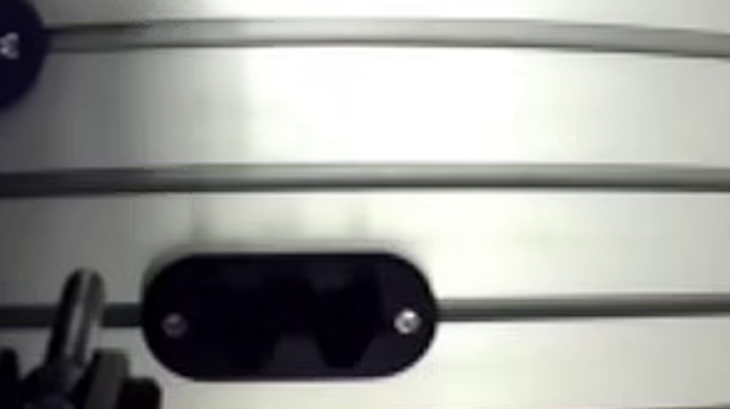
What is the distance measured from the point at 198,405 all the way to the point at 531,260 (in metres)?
0.13

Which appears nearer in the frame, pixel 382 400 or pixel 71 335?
pixel 71 335

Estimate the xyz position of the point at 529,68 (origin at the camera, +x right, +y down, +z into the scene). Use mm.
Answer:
(57, -47, 324)

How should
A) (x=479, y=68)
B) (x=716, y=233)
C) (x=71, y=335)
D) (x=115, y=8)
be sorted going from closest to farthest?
1. (x=71, y=335)
2. (x=115, y=8)
3. (x=479, y=68)
4. (x=716, y=233)

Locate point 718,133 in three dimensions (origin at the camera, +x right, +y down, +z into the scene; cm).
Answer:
(13.2, -2.8, 33.8)

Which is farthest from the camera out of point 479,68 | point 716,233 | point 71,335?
point 716,233

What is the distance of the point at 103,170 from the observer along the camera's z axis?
32.4 centimetres

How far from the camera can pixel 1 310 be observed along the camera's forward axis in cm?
33.3

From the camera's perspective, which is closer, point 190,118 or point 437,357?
point 190,118

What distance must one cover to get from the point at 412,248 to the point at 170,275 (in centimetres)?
8.5

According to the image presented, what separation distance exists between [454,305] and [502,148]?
62mm

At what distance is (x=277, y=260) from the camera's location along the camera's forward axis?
331mm

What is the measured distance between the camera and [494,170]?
1.115 feet

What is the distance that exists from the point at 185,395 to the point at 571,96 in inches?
6.96

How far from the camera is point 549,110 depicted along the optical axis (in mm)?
329

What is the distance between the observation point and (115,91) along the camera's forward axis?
0.31 meters

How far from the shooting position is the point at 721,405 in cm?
37.8

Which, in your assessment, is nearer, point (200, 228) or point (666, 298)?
point (200, 228)

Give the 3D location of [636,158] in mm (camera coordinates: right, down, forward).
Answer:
(99, -18, 337)

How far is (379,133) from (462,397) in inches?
4.20

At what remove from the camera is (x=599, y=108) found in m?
0.33

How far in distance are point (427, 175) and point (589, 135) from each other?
0.197 ft

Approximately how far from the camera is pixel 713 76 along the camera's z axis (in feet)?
1.09
